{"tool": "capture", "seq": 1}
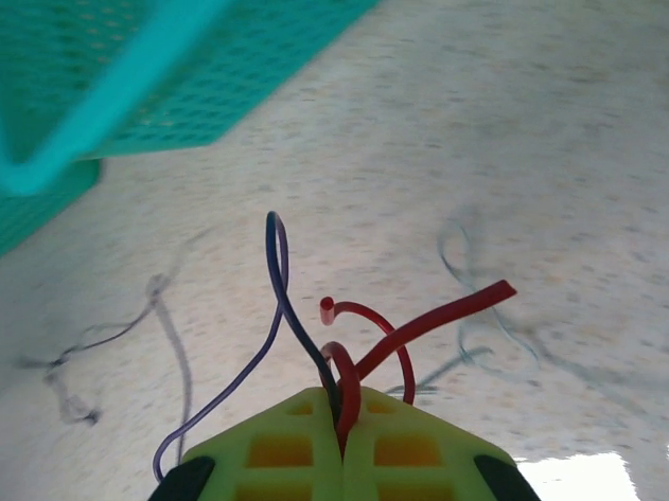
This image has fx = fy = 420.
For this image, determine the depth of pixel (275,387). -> 23.8 cm
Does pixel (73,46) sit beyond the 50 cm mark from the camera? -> no
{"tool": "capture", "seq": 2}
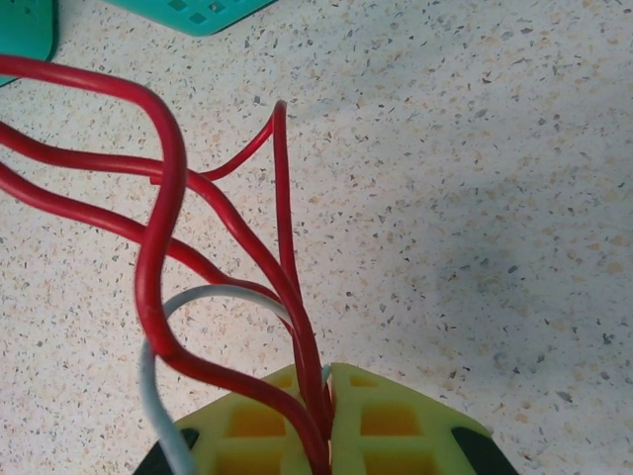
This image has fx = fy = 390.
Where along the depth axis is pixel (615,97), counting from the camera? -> 12.9 cm
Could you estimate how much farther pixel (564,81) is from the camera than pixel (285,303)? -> 6.3 cm
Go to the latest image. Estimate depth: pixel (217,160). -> 18.5 cm
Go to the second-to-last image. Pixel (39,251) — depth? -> 35.7 cm
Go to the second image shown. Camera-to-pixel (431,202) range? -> 14.7 cm
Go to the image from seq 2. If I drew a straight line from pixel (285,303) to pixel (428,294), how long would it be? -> 8.6 cm
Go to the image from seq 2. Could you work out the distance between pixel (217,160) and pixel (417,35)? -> 10.4 cm
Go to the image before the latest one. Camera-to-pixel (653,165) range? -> 15.4 cm
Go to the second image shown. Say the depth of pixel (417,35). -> 15.6 cm
